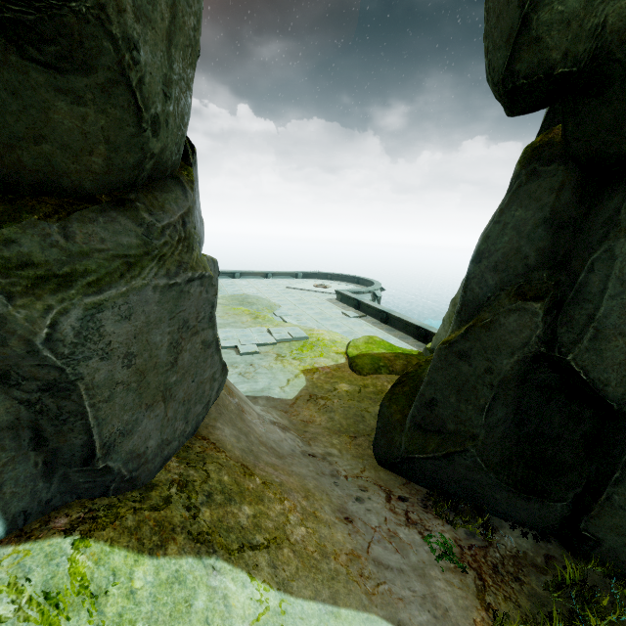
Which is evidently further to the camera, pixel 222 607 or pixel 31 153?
pixel 222 607

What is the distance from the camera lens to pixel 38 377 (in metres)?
2.13

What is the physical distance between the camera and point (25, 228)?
80.2 inches

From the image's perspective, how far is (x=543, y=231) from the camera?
189 inches

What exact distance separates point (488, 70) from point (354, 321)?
661 inches

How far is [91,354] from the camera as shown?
2.30 metres

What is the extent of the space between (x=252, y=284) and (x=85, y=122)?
3068 centimetres

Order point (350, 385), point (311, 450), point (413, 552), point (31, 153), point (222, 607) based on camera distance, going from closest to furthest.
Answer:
point (31, 153) < point (222, 607) < point (413, 552) < point (311, 450) < point (350, 385)

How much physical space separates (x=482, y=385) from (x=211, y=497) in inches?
174

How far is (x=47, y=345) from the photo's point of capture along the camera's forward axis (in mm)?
2025

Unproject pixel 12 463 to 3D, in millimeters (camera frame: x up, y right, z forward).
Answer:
(-1083, -2170, 2258)

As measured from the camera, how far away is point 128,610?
2.29m

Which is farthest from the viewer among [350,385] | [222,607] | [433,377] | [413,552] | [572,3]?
[350,385]

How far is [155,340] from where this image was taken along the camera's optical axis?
2801mm

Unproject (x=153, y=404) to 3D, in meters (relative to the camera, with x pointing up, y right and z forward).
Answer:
(-0.88, -1.53, 3.00)

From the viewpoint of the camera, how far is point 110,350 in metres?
2.42

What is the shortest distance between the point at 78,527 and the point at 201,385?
5.37 ft

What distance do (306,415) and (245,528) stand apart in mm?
5239

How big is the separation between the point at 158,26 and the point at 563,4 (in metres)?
4.42

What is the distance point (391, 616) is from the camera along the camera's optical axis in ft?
11.4

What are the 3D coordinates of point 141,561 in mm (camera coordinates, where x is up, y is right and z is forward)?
(-2035, -1403, 2559)

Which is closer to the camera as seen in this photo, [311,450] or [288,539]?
[288,539]

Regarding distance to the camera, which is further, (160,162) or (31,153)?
(160,162)
